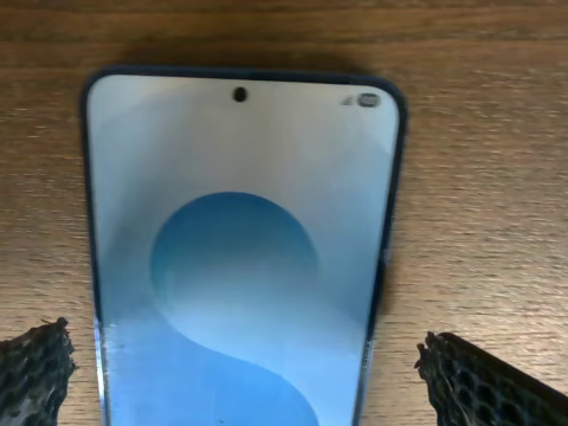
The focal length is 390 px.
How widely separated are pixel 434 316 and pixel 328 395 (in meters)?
0.038

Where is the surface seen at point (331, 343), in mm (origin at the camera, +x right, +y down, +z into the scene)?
(13, 36, 106)

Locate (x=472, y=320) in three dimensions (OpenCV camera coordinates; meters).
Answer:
(0.054, 0.031, 0.115)

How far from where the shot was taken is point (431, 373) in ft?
0.368

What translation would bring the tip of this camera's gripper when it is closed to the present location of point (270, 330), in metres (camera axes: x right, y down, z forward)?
(0.005, -0.002, 0.009)

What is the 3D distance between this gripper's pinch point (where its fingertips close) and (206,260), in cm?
2.5

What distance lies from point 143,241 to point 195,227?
0.047 ft

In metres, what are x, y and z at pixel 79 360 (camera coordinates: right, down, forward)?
(-0.064, 0.046, 0.116)

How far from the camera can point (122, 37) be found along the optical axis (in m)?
0.091

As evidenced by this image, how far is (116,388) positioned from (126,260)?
0.042 m

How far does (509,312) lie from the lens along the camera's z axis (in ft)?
0.375

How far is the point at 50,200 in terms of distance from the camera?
10.2cm

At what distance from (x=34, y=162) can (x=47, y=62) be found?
0.027 metres

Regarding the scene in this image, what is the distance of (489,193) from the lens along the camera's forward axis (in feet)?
0.343

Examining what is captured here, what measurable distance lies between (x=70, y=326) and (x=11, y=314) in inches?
0.73

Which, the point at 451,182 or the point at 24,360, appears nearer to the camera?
the point at 24,360

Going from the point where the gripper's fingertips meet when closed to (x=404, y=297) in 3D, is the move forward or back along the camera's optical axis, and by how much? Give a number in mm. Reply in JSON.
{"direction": "forward", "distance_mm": 18}

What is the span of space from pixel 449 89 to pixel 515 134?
0.021 m

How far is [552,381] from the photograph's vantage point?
121 millimetres

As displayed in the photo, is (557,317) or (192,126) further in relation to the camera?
(557,317)

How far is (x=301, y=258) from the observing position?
0.099m

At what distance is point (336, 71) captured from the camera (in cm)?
9.5

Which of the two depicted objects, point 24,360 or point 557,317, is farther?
point 557,317

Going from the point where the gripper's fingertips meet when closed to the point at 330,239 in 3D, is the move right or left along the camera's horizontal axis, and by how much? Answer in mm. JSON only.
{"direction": "right", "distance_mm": 20}

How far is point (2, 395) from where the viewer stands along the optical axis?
0.228ft
